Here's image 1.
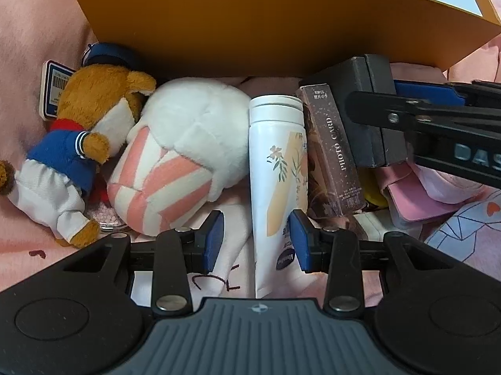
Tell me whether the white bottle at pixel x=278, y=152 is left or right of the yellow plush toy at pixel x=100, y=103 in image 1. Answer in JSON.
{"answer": "right"}

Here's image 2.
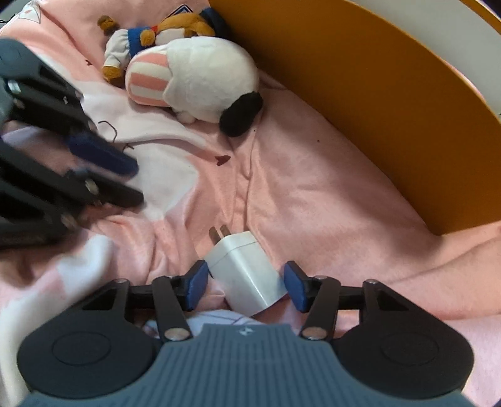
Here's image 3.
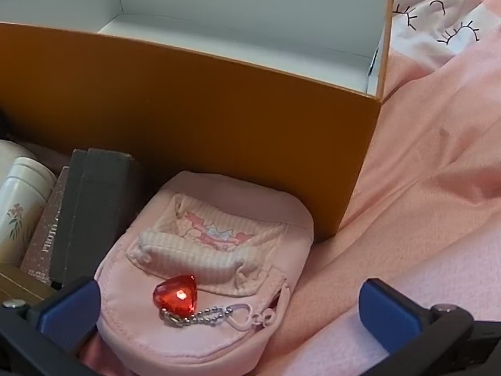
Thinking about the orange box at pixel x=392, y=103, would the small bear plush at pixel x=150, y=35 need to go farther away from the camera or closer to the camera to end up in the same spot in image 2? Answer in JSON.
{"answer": "closer"}

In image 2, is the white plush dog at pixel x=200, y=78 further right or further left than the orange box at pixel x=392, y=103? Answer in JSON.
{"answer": "left"}

